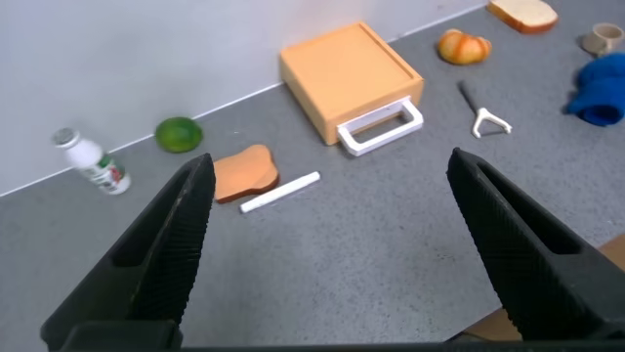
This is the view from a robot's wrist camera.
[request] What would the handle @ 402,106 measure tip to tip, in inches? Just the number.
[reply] 5.9
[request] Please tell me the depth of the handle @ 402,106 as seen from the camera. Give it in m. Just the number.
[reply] 0.570
